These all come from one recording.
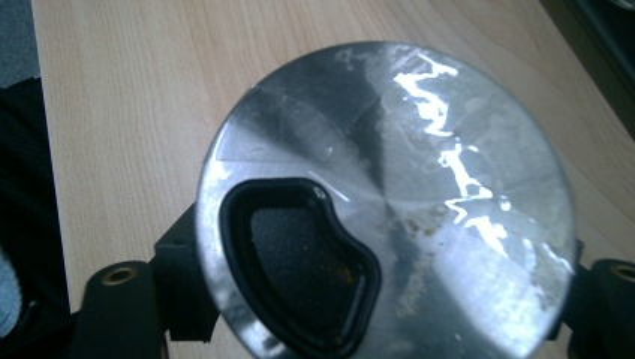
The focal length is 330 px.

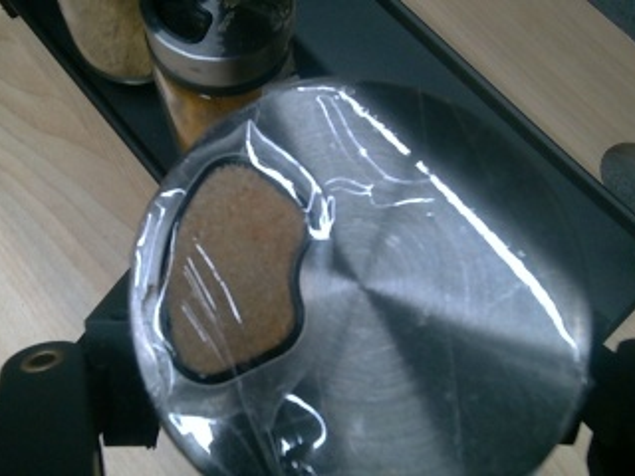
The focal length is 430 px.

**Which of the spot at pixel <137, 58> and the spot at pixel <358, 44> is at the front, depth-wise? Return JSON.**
{"answer": "spot at pixel <137, 58>"}

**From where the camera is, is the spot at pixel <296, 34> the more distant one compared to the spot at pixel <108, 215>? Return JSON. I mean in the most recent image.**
{"answer": true}

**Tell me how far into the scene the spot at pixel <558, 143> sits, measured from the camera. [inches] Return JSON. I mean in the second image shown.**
{"answer_in": 12.6}

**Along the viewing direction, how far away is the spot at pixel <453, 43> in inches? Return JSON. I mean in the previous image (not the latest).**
{"answer_in": 8.0}

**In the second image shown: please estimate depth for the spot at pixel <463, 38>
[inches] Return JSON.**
{"answer_in": 13.2}

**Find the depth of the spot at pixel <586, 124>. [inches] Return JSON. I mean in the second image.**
{"answer_in": 13.0}

